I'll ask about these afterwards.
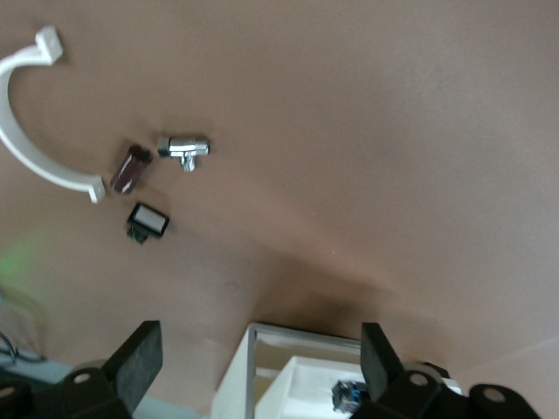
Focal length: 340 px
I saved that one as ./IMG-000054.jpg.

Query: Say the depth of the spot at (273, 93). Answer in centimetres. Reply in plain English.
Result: That's 36.9cm.
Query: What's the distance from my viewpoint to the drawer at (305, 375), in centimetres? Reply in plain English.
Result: Depth: 44.8cm.
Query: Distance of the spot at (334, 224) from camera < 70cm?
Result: yes
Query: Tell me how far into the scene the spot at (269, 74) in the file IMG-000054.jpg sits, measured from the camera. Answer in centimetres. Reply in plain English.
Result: It's 35.6cm away.
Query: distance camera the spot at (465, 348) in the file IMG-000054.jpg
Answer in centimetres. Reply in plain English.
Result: 70.2cm or so.
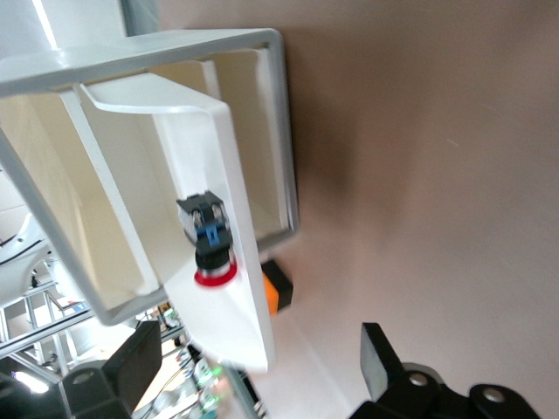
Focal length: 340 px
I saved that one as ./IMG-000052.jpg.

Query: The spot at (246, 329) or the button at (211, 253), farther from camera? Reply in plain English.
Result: Probably the spot at (246, 329).
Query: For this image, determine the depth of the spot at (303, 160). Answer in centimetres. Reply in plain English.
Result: That's 43.6cm.
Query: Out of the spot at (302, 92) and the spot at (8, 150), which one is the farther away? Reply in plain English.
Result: The spot at (302, 92) sits farther back.
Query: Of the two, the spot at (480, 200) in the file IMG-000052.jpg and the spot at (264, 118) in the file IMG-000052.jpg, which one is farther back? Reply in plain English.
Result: The farther one is the spot at (264, 118) in the file IMG-000052.jpg.
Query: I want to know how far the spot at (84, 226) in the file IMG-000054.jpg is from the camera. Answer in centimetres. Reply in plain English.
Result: Approximately 49.7cm.
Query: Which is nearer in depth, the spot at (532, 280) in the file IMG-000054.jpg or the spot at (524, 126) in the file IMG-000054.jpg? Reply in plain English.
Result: I'd say the spot at (524, 126) in the file IMG-000054.jpg.
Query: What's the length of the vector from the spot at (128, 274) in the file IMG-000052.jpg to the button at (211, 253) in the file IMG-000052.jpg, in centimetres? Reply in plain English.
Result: Approximately 23.0cm.
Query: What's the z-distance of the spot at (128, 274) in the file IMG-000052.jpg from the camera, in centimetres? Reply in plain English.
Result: Somewhere near 44.6cm.
